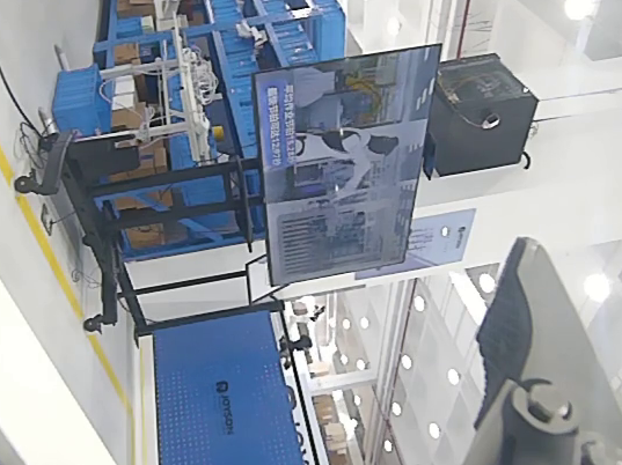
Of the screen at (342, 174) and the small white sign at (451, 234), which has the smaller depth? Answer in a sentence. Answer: In this photo, of the screen at (342, 174) and the small white sign at (451, 234), the one closer to the camera is the screen.
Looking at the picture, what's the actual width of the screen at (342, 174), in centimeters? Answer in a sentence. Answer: In reality, the screen at (342, 174) is 86 cm wide.
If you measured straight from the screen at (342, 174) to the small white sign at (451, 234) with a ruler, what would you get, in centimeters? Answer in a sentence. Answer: The distance of the screen at (342, 174) from the small white sign at (451, 234) is about 151 cm.
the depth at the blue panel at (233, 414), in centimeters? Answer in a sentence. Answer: The distance from the camera to the blue panel at (233, 414) is 374 cm.
